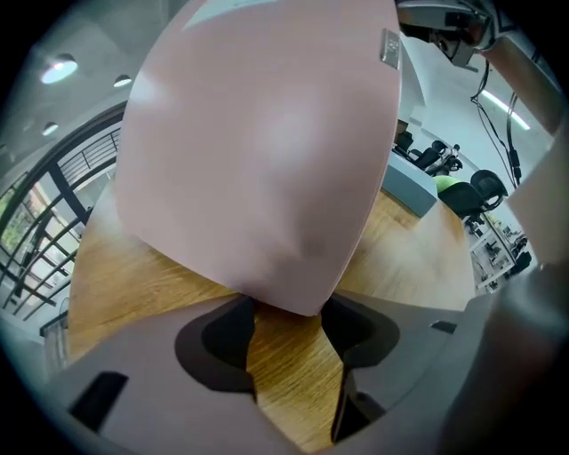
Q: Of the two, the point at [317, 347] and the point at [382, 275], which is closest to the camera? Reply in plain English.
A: Looks like the point at [317, 347].
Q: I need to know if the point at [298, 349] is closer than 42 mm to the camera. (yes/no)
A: no
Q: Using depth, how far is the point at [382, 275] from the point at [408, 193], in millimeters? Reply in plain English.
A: My estimate is 236 mm.
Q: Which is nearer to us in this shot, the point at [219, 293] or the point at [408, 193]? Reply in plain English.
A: Pretty sure it's the point at [219, 293].
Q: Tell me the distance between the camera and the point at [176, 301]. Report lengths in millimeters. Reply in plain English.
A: It's roughly 89 mm from the lens.
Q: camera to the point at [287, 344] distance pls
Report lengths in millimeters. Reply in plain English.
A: Somewhere near 85 mm.
